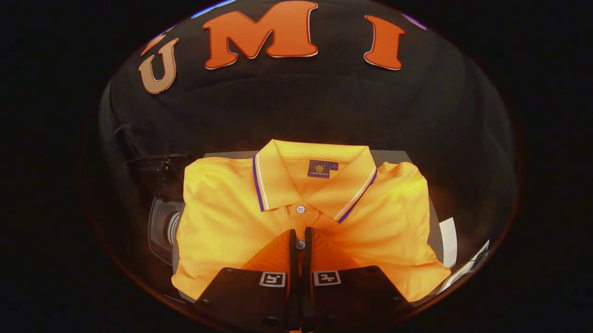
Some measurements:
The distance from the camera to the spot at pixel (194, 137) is 0.61 meters.
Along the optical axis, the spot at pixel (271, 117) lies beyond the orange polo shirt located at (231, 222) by 0.39 meters.
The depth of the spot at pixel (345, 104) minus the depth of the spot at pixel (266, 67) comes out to 0.13 meters.
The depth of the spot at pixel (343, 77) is 0.41 meters.
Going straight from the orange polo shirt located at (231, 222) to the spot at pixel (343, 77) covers 0.56 meters.
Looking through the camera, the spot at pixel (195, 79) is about 0.36 meters away.
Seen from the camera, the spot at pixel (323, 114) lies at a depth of 0.55 meters.
